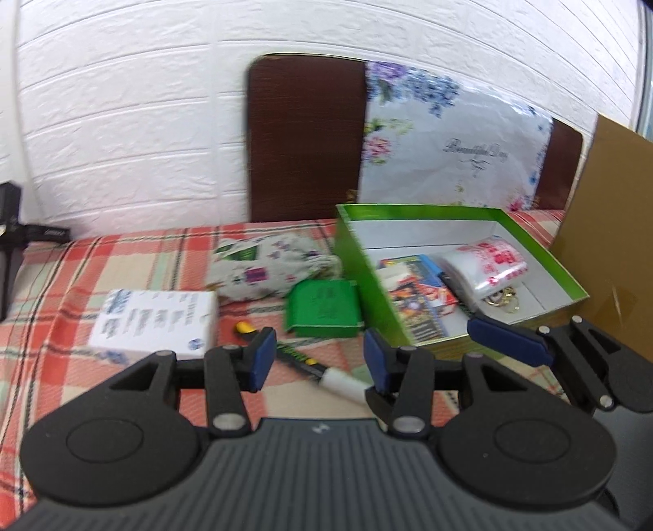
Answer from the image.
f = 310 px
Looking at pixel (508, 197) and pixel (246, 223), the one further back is pixel (508, 197).
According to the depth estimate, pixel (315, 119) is 0.38 m from the camera.
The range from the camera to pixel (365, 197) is 0.47 m.
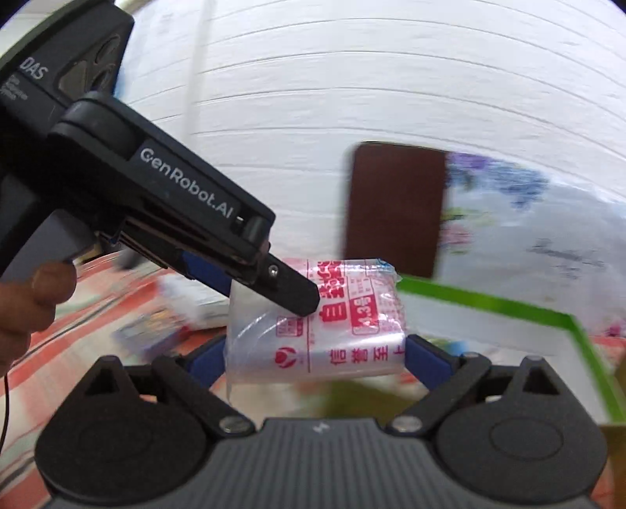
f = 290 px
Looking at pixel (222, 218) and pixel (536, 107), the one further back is pixel (536, 107).
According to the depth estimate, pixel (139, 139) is 0.06 m from the camera.
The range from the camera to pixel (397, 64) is 0.37 m.
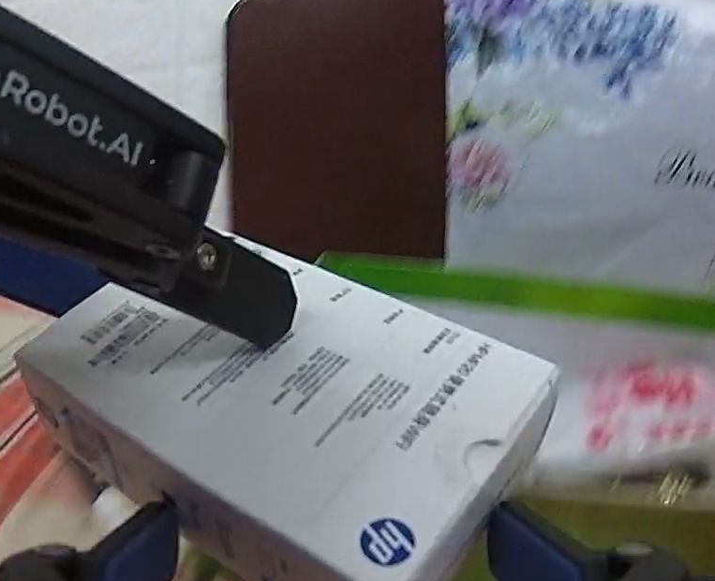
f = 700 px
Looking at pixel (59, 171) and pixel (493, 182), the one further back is pixel (493, 182).
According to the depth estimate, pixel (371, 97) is 0.48 m from the camera.
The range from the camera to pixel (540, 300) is 0.39 m.
